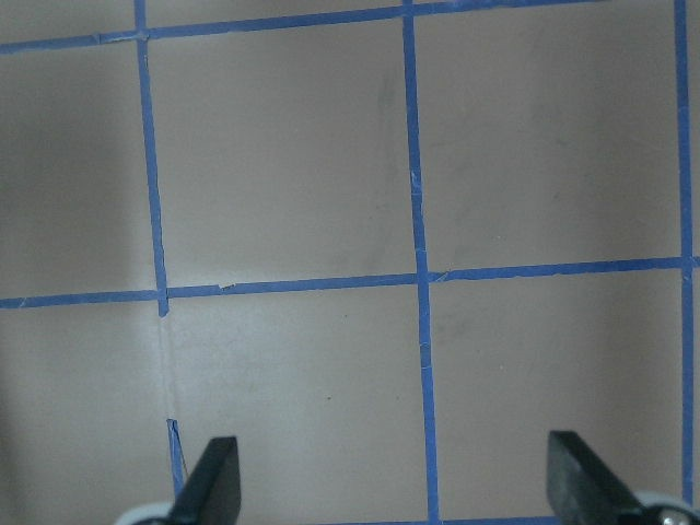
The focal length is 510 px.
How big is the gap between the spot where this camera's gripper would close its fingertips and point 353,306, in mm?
315

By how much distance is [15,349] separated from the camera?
0.494 m

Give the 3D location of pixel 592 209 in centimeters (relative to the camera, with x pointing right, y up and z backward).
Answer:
(21.5, 4.8, -45.6)

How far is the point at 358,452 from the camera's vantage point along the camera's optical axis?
1.596ft

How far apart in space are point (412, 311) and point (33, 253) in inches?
14.39

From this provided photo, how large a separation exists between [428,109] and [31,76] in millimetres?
369

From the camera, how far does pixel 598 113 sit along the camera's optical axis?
0.449 m

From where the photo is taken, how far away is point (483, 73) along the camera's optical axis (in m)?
0.451

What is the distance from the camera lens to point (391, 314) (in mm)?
474

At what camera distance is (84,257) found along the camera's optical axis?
0.483m

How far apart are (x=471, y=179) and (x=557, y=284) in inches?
4.86

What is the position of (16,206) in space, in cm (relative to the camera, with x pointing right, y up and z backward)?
(-31.9, 5.4, -48.2)

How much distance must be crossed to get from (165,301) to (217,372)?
8.3cm

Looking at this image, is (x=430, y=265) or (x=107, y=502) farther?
(x=107, y=502)

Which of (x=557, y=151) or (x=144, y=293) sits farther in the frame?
(x=144, y=293)

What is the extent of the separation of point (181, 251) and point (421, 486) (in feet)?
1.049

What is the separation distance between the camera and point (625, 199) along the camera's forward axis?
454 mm

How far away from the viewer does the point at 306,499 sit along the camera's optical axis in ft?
1.618

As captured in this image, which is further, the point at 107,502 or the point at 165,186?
the point at 107,502

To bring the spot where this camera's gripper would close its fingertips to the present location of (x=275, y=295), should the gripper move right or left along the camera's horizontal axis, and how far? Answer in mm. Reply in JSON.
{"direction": "left", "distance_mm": 84}

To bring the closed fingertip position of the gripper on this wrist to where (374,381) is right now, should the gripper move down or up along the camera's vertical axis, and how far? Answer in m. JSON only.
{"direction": "down", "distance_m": 0.054}

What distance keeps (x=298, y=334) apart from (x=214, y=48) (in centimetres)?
27.2

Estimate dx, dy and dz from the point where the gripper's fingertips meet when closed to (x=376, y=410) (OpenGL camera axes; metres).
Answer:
(0.011, -0.083, -0.322)

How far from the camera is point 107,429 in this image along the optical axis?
1.631ft

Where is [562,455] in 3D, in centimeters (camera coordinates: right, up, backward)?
(5.6, -5.1, -13.5)
